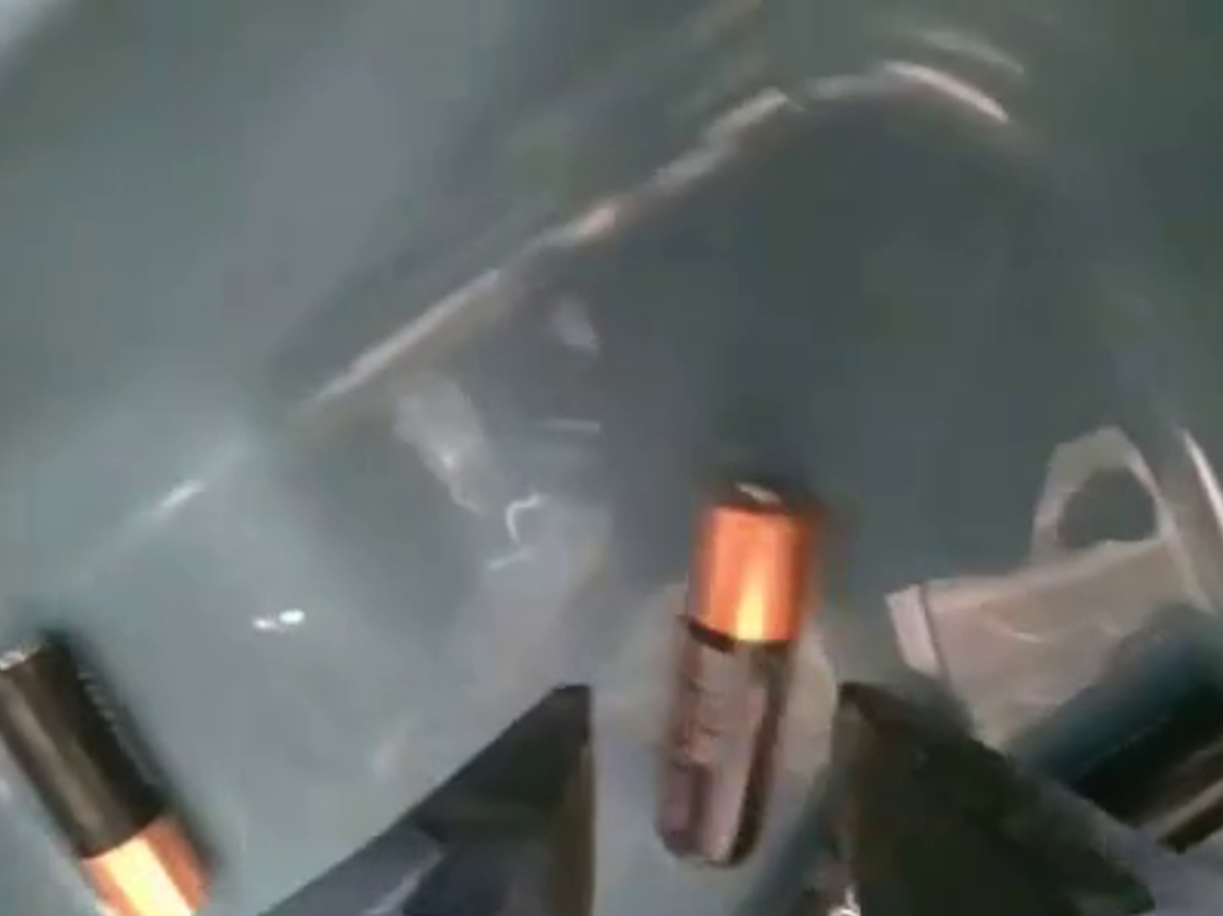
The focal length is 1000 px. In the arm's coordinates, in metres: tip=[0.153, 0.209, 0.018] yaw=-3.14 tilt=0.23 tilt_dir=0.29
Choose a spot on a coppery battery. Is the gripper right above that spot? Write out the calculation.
Coppery battery: pixel (735, 659)
Going straight down, the gripper lands at: (746, 658)
Error right in the picture ≈ -0.001 m
Error up in the picture ≈ 0.000 m
Picture right, in the arm's axes = (cos(yaw), sin(yaw)) = (cos(-3.14), sin(-3.14)) = (-1.000, -0.002)
Picture up, in the arm's axes = (-sin(yaw), cos(yaw)) = (0.002, -1.000)
Move = error right × picture right + error up × picture up = -0.001 × (-1.000, -0.002) + 0.000 × (0.002, -1.000) = (0.001, 0.000) m
Goal = tip + move = (0.153, 0.209) + (0.001, 0.000) = (0.154, 0.209) m
Distance to move = √(0.001² + 0.000²) = 0.001 m
Lined up (within 0.02 m)? 0.001 < 0.02, so yes
